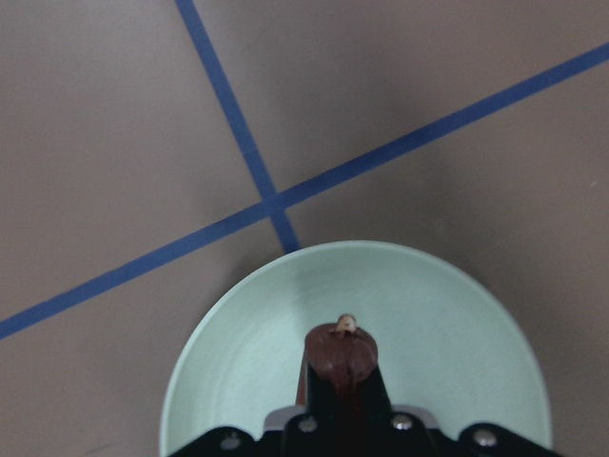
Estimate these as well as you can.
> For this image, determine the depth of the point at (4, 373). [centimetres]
25.3cm
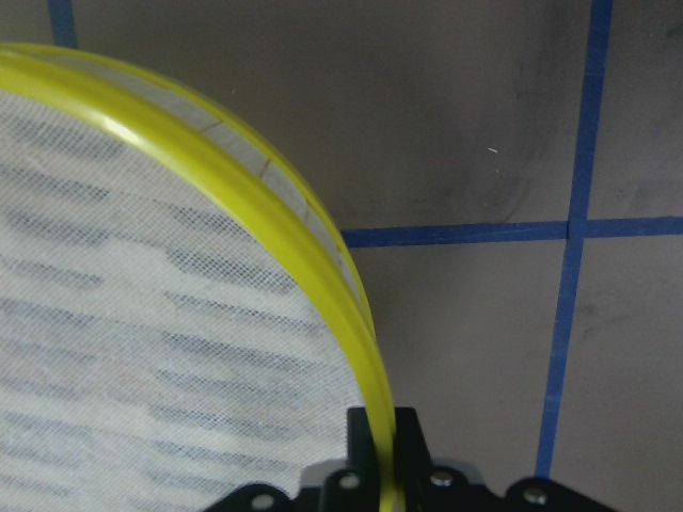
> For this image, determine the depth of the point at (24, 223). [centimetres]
14.9cm
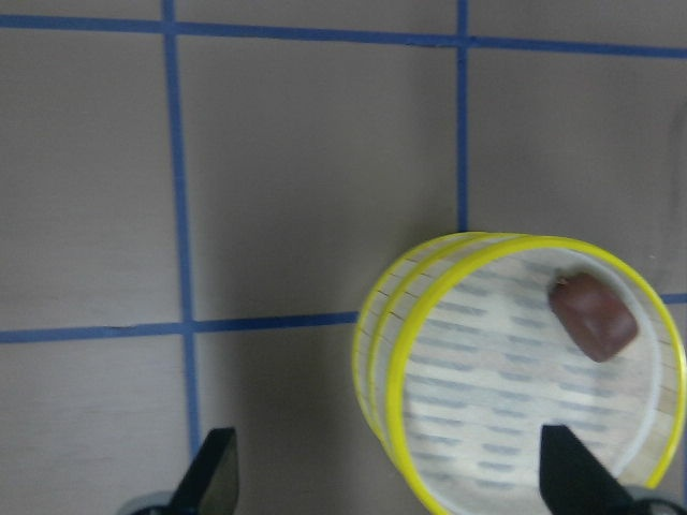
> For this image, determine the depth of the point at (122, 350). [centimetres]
40.6cm
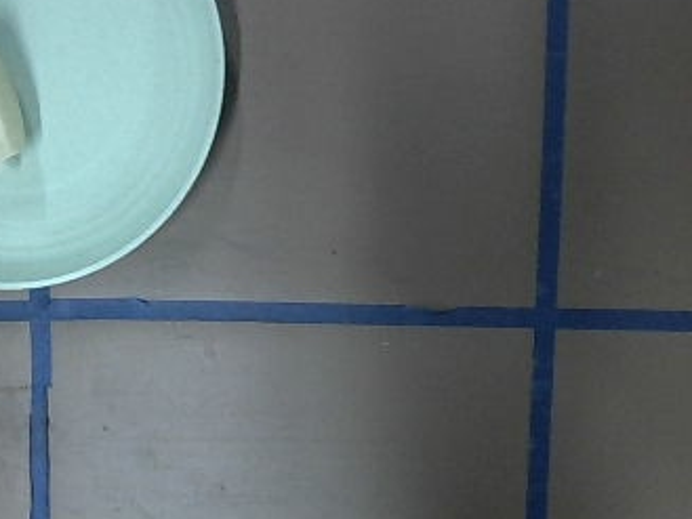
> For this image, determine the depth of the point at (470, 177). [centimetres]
46.5cm
